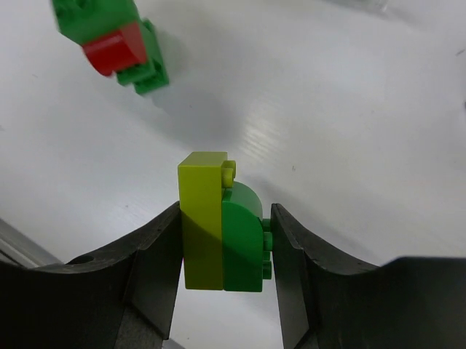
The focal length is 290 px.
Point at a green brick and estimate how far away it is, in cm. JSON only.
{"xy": [83, 19], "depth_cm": 17.6}
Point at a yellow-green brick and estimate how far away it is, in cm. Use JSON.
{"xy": [206, 172], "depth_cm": 12.5}
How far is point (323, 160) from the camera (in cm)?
24.4
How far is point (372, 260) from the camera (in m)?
0.237
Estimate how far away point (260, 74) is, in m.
0.254
